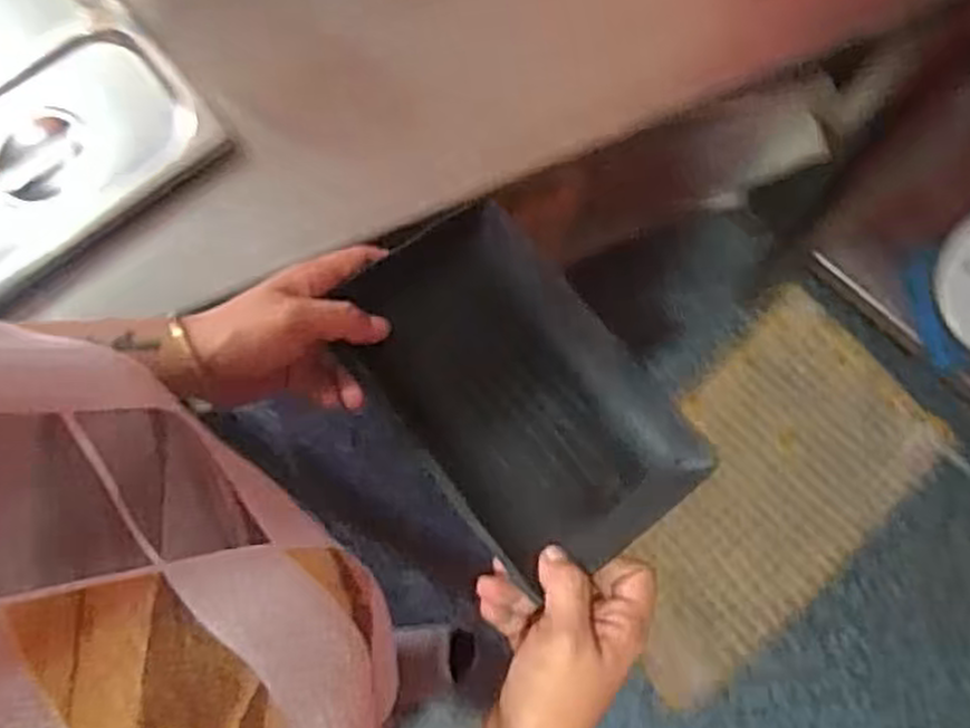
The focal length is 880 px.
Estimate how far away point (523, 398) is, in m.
0.47
